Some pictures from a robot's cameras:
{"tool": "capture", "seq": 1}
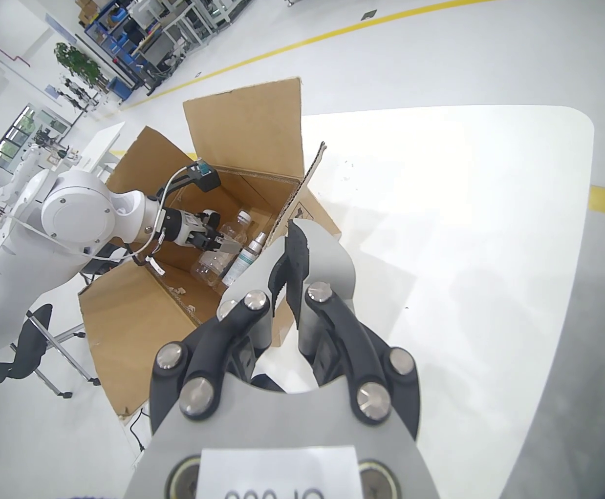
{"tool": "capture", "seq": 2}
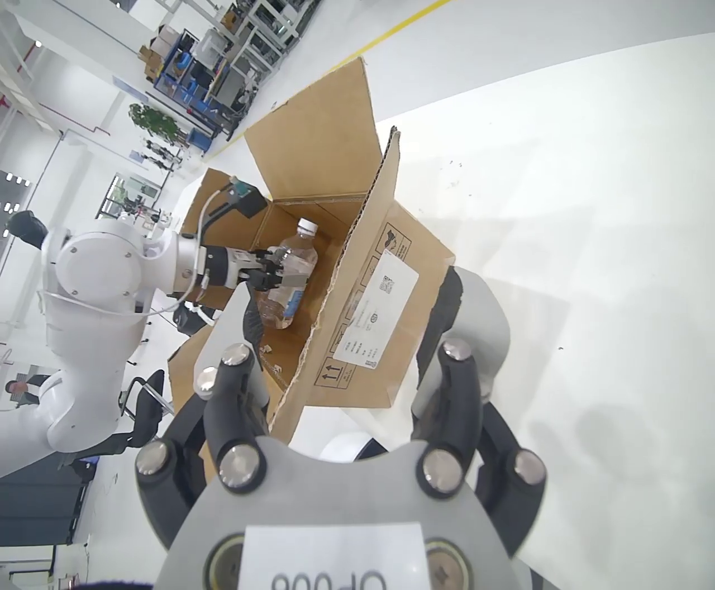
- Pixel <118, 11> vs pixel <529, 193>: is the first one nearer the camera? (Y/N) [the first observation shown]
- N
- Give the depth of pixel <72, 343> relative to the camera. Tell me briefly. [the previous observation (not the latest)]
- The camera is separated from pixel <72, 343> by 1.85 m.
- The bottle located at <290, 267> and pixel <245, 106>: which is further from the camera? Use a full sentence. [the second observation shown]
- Of the bottle located at <290, 267> and pixel <245, 106>, the more distant from the viewpoint is pixel <245, 106>.
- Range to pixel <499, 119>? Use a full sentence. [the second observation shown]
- Seen from the camera, pixel <499, 119> lies at a depth of 0.39 m.
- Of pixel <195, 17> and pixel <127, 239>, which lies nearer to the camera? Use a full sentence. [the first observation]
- Comparing pixel <195, 17> and pixel <127, 239>, the smaller distance from the camera belongs to pixel <127, 239>.
